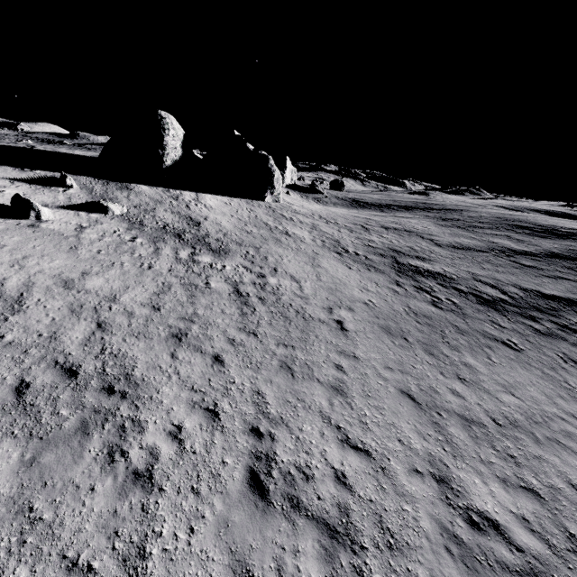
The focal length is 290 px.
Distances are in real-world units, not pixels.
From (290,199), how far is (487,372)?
42.7 metres

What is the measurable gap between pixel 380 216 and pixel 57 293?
50177 millimetres

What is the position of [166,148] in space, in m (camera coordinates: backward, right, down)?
(-28.53, -12.08, -13.86)

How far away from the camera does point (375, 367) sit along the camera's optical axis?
10.9 metres

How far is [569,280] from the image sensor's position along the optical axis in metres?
23.6

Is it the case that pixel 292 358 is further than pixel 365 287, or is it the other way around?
pixel 365 287

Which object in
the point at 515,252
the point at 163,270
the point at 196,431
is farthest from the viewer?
the point at 515,252

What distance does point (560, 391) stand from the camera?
1100 cm

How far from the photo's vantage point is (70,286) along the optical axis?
38.8 ft

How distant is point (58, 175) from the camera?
919 inches

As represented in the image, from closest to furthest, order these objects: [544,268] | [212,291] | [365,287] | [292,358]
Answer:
[292,358], [212,291], [365,287], [544,268]

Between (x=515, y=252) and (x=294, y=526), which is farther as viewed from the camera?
(x=515, y=252)

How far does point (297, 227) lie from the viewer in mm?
28984

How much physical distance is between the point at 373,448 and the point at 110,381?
7.42 metres

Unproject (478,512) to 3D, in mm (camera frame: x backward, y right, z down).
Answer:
(-6500, 4276, 5048)

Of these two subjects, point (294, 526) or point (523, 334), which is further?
point (523, 334)

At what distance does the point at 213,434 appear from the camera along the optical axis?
7.24m

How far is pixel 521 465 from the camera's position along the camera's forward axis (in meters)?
7.80

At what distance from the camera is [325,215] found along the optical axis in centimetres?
3891

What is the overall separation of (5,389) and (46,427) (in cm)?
183

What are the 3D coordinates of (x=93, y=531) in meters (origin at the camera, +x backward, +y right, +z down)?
(-5.07, -3.43, 4.27)

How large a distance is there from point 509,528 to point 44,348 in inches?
505

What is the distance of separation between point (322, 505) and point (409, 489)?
2211mm
